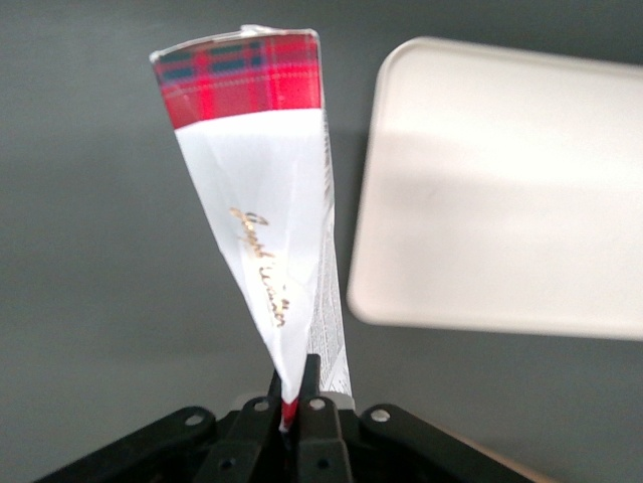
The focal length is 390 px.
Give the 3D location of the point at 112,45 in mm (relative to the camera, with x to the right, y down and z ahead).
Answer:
(-176, -167, 322)

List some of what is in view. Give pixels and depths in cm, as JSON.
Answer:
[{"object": "red cookie box", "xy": [255, 200], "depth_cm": 11.7}]

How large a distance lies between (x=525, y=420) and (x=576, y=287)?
0.181 metres

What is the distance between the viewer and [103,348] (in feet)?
1.349

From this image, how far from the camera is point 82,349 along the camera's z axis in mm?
409

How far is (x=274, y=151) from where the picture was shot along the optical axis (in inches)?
4.50

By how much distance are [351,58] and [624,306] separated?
39.8cm

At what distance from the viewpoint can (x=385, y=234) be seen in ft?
1.270

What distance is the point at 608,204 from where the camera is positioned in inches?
15.41

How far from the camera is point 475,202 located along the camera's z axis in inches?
15.06

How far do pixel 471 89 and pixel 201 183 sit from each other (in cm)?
31.2

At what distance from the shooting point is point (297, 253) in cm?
12.1

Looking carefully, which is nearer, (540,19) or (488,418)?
(540,19)

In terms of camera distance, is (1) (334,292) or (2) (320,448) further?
(1) (334,292)

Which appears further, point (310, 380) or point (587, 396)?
point (587, 396)

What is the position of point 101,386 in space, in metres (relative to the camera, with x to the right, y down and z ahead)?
(-0.245, 0.154, 0.426)

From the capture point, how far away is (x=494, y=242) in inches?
15.61
